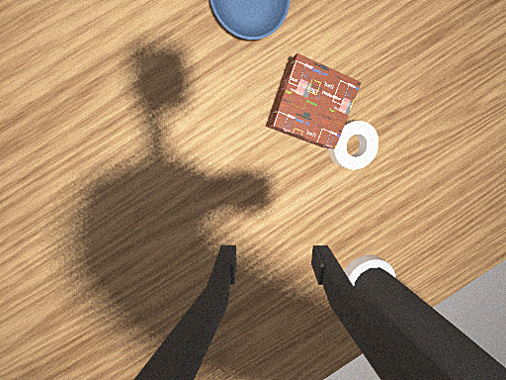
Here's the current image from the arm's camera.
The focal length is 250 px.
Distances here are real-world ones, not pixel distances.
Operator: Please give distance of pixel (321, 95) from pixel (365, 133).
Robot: 3.6 inches
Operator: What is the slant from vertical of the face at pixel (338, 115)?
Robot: 90 deg
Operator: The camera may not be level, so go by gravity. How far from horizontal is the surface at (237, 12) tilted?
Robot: 1 deg
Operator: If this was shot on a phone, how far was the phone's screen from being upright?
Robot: 74 deg
